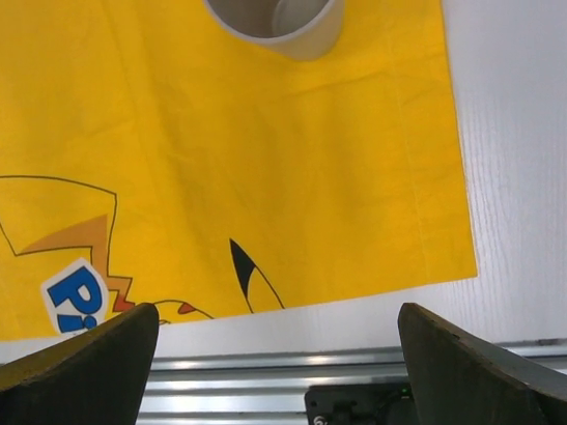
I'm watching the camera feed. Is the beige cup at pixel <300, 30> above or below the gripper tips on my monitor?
Above.
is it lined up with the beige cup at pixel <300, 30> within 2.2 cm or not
Nope.
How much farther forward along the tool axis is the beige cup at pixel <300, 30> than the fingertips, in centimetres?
~15.5 cm.
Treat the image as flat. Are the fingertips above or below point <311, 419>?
Above.
